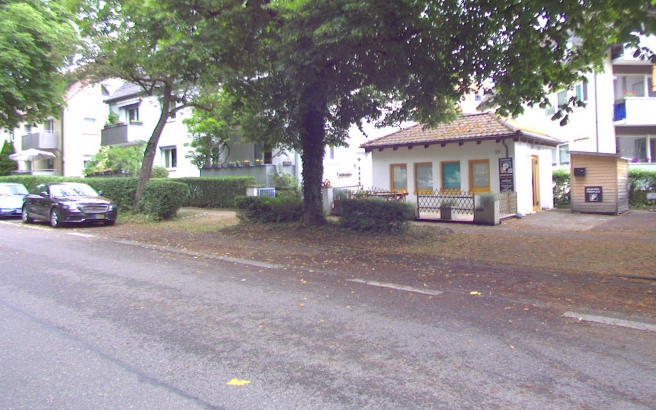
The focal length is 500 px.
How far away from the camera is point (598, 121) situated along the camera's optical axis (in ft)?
70.2

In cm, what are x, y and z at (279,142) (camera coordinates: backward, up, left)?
(-1538, 188, 148)

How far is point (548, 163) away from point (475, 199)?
4146 mm

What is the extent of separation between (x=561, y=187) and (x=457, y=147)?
19.5ft

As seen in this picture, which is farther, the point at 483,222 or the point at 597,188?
the point at 597,188

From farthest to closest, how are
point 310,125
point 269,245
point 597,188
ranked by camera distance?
1. point 597,188
2. point 310,125
3. point 269,245

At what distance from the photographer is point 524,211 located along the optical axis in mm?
17094

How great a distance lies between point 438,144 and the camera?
1832 centimetres

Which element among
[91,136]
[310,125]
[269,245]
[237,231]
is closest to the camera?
[269,245]

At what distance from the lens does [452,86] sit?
40.6 feet

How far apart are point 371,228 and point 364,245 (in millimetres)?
1023

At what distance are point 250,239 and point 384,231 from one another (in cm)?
352

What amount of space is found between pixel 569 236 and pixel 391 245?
14.9 ft

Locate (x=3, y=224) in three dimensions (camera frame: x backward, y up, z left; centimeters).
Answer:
(-1855, -66, 1148)

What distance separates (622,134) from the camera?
21.4 meters

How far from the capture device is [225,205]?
22489 mm

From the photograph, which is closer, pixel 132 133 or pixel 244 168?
pixel 244 168

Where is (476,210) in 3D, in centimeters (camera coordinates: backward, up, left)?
(-1474, -16, -447)

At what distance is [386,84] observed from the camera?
42.3 feet

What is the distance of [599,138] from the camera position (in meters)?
21.5

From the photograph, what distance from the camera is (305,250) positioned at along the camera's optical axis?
10.7m

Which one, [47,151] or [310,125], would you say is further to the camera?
[47,151]

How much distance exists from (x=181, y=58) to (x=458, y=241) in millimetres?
7509
